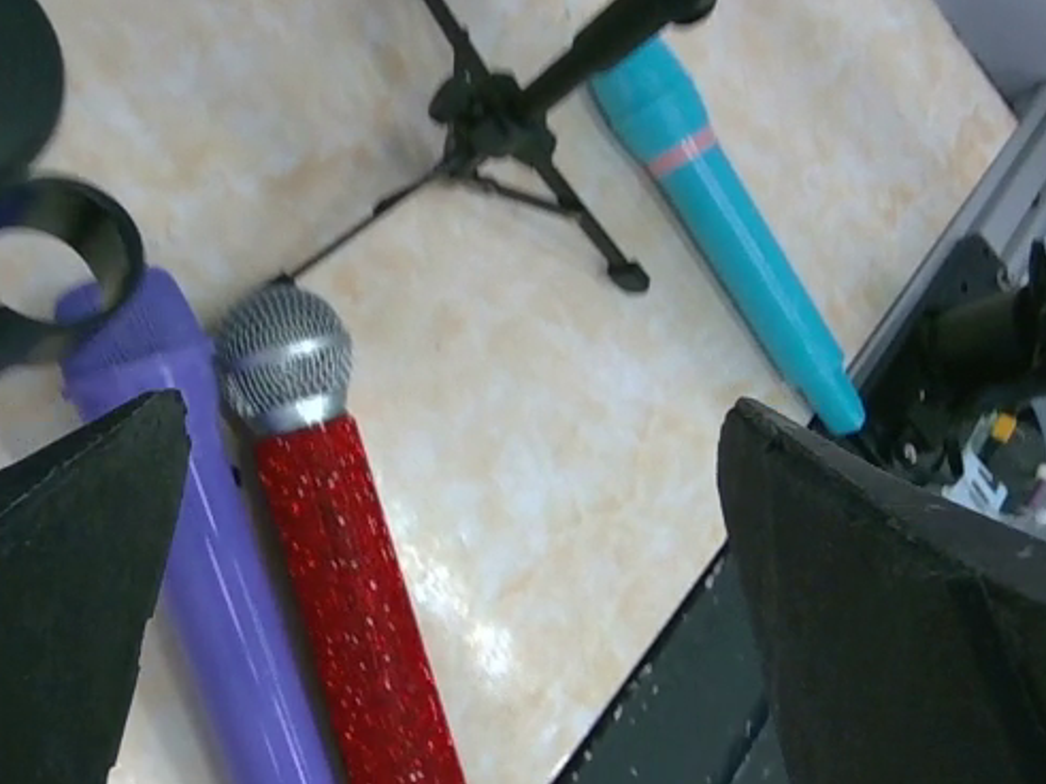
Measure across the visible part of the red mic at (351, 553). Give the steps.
True size ≈ 3.7 cm
Edge pixels: (288, 570), (391, 543)
Apparent size = √((391 - 288)² + (570 - 543)²) = 106 px
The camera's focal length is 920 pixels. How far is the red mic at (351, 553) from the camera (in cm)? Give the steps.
Distance from the camera = focal length · true size / apparent size = 920 · 3.7 / 106 = 32.1 cm
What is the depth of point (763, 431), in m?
0.129
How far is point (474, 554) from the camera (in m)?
0.380
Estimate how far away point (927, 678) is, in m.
0.083
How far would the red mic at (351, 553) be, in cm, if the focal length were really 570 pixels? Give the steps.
Distance from the camera = focal length · true size / apparent size = 570 · 3.7 / 106 = 19.9 cm
